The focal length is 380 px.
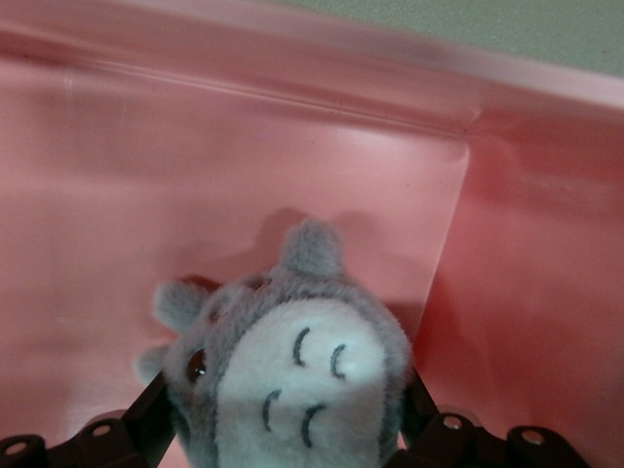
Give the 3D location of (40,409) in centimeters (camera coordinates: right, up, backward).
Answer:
(-13.0, -8.2, -17.7)

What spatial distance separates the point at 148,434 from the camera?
0.12m

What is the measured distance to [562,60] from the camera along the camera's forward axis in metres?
0.14

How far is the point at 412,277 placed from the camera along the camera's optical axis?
0.551ft

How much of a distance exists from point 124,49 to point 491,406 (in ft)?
0.54

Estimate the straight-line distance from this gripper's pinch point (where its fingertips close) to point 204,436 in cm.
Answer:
4.9

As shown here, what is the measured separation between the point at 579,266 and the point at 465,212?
0.187 ft

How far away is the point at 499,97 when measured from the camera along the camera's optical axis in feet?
0.20

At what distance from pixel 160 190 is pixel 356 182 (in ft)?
0.25

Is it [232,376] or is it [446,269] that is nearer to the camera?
[232,376]

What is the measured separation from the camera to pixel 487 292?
0.438 ft

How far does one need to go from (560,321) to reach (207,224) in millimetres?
125

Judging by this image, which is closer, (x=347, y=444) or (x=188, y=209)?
(x=347, y=444)

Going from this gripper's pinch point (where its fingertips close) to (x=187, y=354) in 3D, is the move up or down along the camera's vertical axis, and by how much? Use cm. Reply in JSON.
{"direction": "up", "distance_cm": 1.8}

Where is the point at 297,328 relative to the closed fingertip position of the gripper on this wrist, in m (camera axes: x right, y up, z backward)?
(0.006, 0.030, 0.043)

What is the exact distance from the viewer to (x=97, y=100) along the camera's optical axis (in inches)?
5.32

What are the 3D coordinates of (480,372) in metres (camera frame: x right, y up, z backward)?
(0.059, -0.049, -0.133)

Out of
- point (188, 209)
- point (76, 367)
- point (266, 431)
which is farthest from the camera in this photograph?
point (76, 367)

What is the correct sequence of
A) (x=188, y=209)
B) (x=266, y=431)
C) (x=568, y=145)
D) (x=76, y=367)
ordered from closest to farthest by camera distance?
(x=568, y=145) < (x=266, y=431) < (x=188, y=209) < (x=76, y=367)

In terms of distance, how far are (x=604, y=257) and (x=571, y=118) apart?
44mm

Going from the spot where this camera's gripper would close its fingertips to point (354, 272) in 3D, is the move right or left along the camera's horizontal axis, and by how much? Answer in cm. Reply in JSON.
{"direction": "right", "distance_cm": 2.8}

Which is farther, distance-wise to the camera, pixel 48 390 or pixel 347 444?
pixel 48 390

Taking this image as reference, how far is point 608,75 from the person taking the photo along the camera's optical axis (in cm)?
14.7

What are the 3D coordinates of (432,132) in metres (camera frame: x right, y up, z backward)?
(0.045, 0.040, -0.145)

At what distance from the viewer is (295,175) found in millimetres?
149

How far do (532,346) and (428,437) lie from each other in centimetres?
4.2

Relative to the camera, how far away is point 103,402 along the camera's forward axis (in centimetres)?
17.9
